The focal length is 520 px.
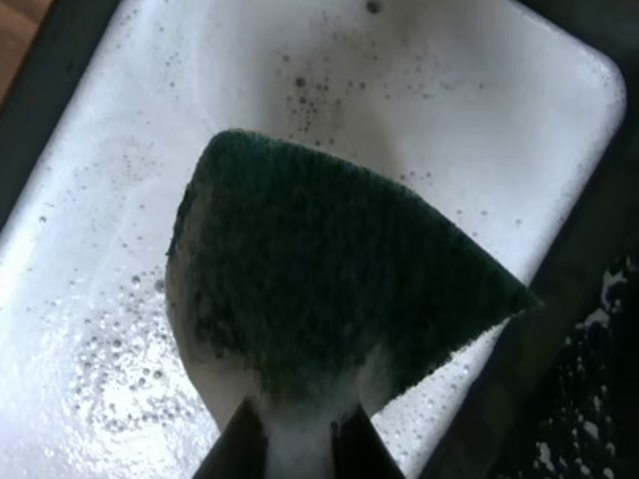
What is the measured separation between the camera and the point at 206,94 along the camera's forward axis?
183 millimetres

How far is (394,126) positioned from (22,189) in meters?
0.14

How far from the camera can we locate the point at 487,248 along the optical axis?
20.1cm

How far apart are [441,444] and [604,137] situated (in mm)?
135

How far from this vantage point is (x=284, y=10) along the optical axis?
0.18m

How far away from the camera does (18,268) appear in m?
0.18

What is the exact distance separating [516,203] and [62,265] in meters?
0.17

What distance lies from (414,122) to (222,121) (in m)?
0.07

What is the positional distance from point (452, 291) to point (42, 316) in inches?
6.28

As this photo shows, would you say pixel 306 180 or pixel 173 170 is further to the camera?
pixel 173 170

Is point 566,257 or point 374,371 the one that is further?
point 566,257

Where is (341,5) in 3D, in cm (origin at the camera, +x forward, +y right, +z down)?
(18.3, 0.8, -8.4)

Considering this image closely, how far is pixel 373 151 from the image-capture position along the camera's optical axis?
0.629ft

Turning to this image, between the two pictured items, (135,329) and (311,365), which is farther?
(135,329)

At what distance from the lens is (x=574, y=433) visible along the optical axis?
0.22 m

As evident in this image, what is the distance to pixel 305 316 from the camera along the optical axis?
0.08 m

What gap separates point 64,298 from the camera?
18.6cm

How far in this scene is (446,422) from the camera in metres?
0.21

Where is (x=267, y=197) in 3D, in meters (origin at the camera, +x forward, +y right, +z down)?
(0.089, -0.009, -0.007)

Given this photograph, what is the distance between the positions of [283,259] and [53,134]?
13.6cm

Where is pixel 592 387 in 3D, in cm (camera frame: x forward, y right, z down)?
(21.4, 11.1, 6.1)
